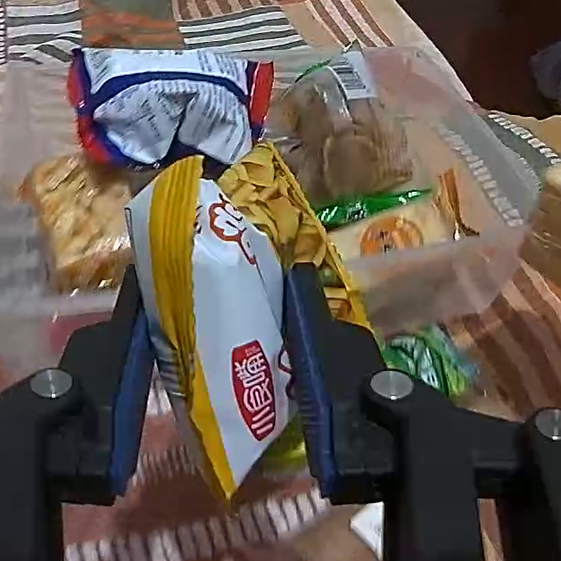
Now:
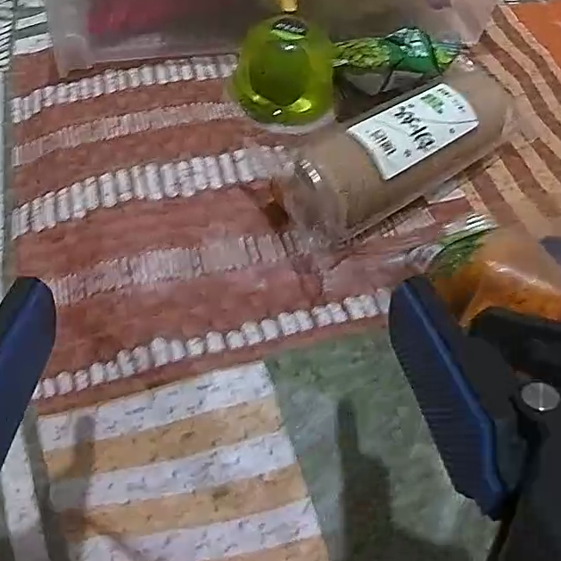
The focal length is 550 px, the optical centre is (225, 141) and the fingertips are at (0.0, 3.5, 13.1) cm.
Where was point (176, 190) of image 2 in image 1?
out of view
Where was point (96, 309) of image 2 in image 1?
out of view
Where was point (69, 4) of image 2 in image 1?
[30, 321]
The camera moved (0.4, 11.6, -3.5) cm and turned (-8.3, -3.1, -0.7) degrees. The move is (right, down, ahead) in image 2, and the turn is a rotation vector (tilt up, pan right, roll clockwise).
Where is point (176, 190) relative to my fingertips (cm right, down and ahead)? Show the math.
In image 1: out of view, so can't triangulate
Depth: about 22.2 cm
Right of the camera = (x - centre x) * depth / focal length = (176 - 225) * 22.2 / 550 = -2.0 cm
Down from the camera = (y - centre y) * depth / focal length = (190 - 141) * 22.2 / 550 = 2.0 cm
From the fingertips = (right, down, depth) - fingertips = (-2.0, 2.0, 22.2) - (0.0, 3.5, 13.1) = (-2.0, -1.5, 9.1) cm
Would closing now pinch that exact spot? no
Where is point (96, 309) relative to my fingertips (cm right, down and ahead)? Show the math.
In image 1: out of view, so can't triangulate
Depth: about 19.2 cm
Right of the camera: about -4.7 cm
Down from the camera: about 6.2 cm
From the fingertips = (right, down, depth) - fingertips = (-4.7, 6.2, 19.2) - (0.0, 3.5, 13.1) = (-4.7, 2.7, 6.1) cm
Would closing now pinch that exact spot? no
